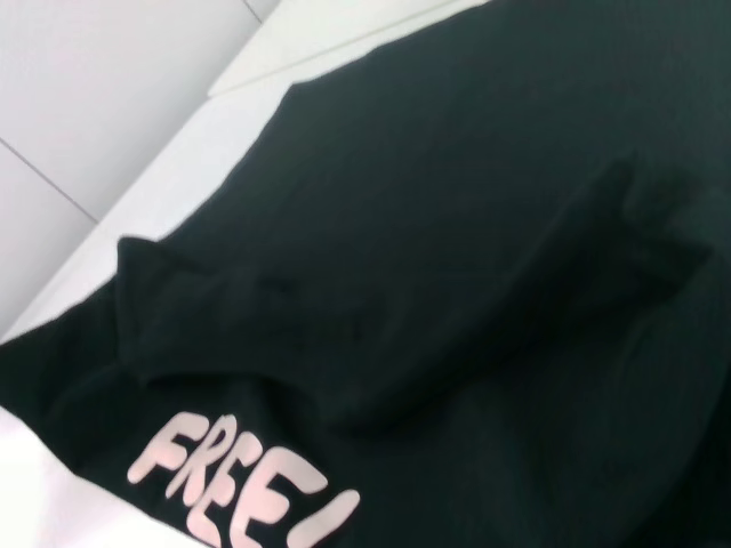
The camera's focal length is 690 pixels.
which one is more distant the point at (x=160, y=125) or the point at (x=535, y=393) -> The point at (x=160, y=125)
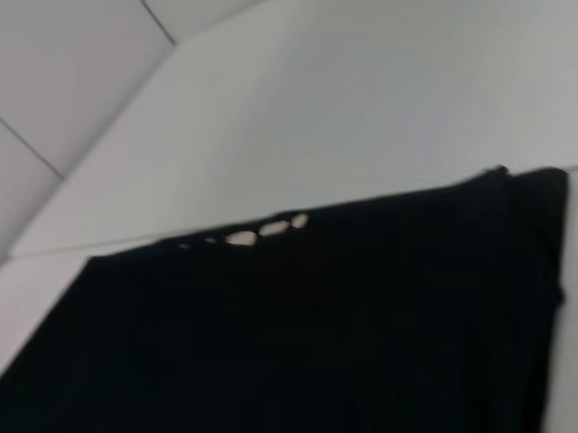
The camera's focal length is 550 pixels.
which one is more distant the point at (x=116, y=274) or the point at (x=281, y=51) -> The point at (x=281, y=51)
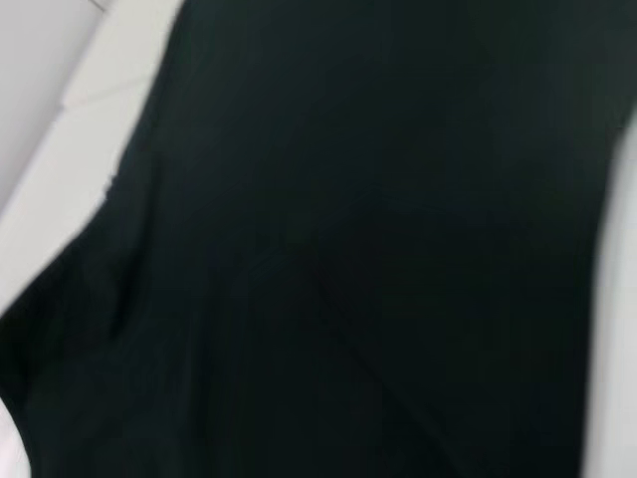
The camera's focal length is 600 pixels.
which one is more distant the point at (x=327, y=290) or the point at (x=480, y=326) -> The point at (x=327, y=290)
